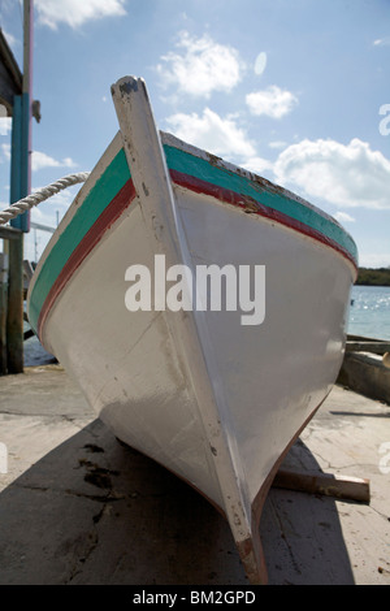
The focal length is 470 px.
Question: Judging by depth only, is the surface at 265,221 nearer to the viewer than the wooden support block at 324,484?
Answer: Yes

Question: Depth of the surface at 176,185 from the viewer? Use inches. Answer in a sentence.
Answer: In camera coordinates, the surface at 176,185 has a depth of 41.0 inches.

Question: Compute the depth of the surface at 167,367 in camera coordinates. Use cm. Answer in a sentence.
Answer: Measured from the camera, the surface at 167,367 is 110.2 centimetres away.

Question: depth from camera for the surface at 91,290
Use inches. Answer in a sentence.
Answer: In camera coordinates, the surface at 91,290 has a depth of 48.0 inches.

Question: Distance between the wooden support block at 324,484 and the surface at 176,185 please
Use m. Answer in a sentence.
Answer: The 3D distance between the wooden support block at 324,484 and the surface at 176,185 comes to 1.203 metres.

